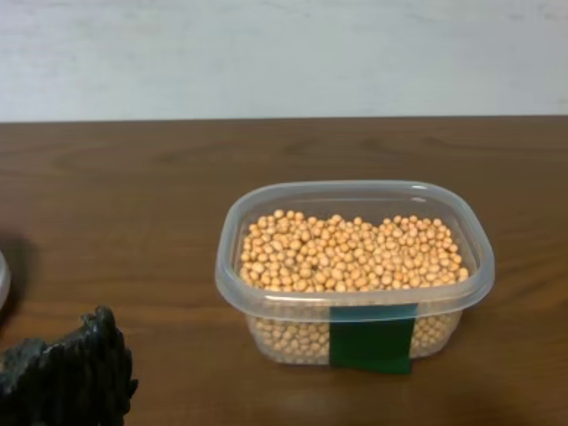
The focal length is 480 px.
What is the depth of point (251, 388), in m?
0.28
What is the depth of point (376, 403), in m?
0.27
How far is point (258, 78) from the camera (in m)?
0.57
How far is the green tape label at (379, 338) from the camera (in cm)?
27.0
